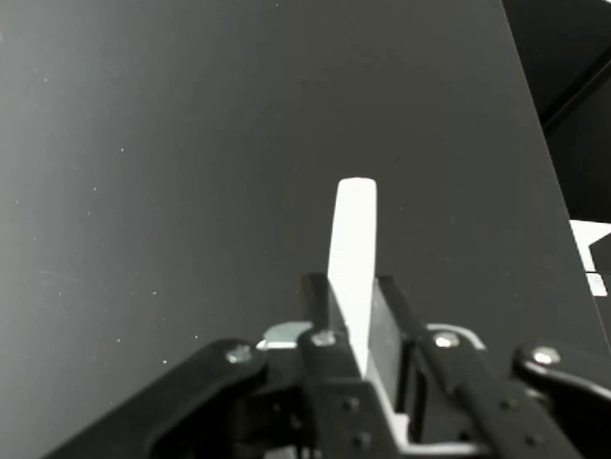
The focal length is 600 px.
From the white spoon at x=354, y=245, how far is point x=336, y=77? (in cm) My estimate is 39 cm.
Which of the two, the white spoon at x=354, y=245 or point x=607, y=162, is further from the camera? That would be point x=607, y=162.
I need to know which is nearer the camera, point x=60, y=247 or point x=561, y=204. point x=60, y=247
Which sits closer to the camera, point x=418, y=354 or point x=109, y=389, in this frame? Should be point x=418, y=354.
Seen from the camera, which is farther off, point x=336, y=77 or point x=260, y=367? Probably point x=336, y=77.
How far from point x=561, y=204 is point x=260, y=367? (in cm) Just about 49 cm.
